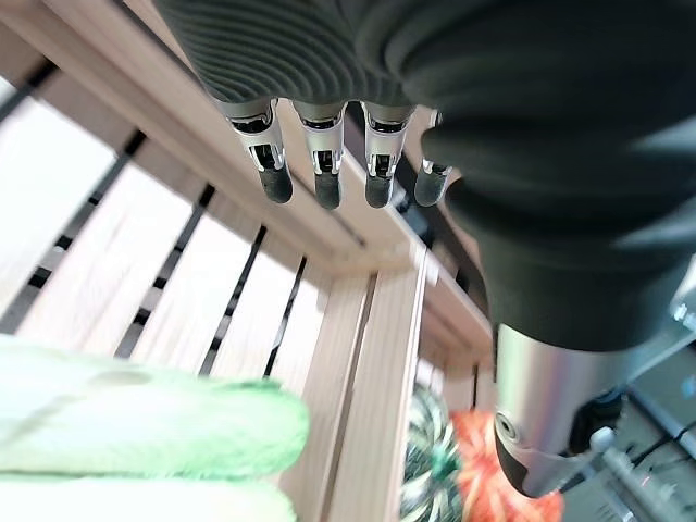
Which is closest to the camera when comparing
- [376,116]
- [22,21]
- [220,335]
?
[376,116]

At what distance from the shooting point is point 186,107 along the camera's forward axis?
0.320 metres

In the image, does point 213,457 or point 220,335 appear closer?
point 213,457

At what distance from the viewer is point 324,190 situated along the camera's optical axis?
180mm

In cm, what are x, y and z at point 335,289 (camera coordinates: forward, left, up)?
(51.1, 3.1, -1.2)

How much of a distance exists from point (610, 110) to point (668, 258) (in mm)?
28

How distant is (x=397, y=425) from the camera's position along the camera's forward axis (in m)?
0.364

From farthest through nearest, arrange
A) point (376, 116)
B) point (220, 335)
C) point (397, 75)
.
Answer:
point (220, 335) > point (376, 116) > point (397, 75)

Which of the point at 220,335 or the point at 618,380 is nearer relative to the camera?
the point at 618,380

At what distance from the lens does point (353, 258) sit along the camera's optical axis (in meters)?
0.481

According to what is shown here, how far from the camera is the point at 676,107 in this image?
0.144 ft

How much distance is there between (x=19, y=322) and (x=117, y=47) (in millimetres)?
228

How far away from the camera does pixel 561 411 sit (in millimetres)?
87

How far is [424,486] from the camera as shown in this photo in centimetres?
41.2

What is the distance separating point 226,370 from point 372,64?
0.379 m

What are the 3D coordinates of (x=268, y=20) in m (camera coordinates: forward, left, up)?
(0.062, 0.016, 0.048)

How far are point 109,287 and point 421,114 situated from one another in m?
0.333

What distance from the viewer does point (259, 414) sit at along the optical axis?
0.328 meters

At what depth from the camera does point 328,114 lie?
130mm

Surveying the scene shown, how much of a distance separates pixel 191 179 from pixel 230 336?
175mm

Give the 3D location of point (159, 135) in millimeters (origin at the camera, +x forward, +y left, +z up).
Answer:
(330, 189, 141)

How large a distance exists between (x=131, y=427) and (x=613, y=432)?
0.973 ft

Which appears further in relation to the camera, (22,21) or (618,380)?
(22,21)
